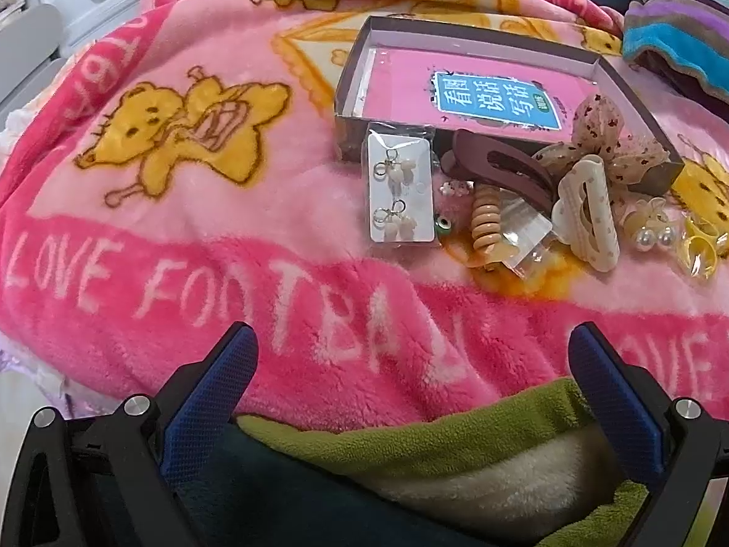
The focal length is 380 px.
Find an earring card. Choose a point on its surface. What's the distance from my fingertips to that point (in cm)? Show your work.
Where the fingertips would meet: at (409, 323), depth ≈ 13.1 cm
Earring card: at (400, 188), depth ≈ 22.2 cm
Forward = object depth - fingertip depth = 22.2 - 13.1 = 9.1 cm
Right of the fingertips ≈ -0.6 cm
Down from the fingertips ≈ -5.6 cm
Distance = √(forward² + right² + down²) = √(9.1² + (-0.6)² + (-5.6)²) = 10.7 cm
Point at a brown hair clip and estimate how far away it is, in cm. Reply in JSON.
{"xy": [499, 165], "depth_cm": 23.9}
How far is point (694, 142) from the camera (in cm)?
37.4
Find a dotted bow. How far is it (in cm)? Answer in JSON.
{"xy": [602, 140], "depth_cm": 22.7}
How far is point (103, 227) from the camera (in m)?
0.212
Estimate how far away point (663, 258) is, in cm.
24.8
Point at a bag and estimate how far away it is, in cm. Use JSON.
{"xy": [701, 248], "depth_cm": 24.3}
